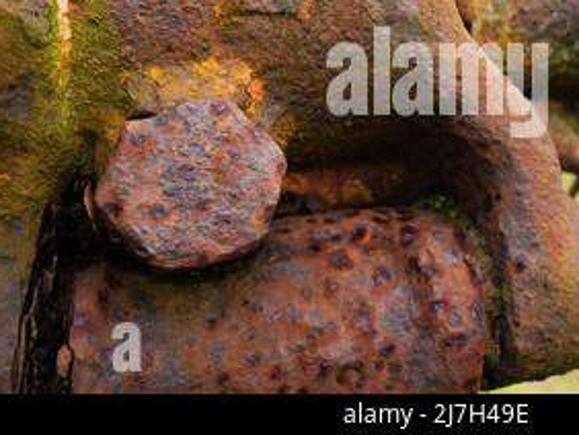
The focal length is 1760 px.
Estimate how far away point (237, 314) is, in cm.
29.5
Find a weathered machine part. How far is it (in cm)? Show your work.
Location: (296, 312)
Opposite edges: (70, 337), (481, 296)
Size in pixels = sqrt((481 - 70)^2 + (337 - 296)^2) = 413 px
Physical size ≈ 7.0 cm
Distance from the camera = focal length * physical size / size in pixels = 1760 * 7.0 / 413 = 29.8 cm
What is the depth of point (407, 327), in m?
0.300
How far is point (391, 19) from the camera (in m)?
0.303
